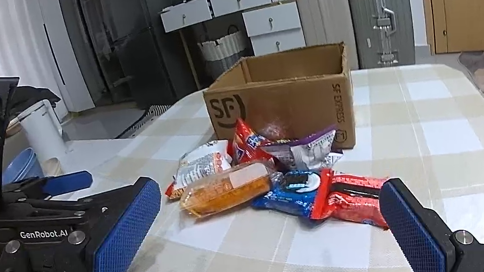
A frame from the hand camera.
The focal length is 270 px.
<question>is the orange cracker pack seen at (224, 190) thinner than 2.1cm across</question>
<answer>No</answer>
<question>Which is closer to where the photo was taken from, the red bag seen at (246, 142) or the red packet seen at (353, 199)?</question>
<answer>red packet</answer>
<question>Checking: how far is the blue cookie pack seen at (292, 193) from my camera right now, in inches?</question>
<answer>9.9</answer>
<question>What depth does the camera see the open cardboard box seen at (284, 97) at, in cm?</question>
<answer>32.0</answer>
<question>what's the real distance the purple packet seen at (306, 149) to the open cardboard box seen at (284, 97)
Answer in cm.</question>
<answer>8.2</answer>
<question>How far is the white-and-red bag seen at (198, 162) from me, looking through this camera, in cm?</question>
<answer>32.6</answer>
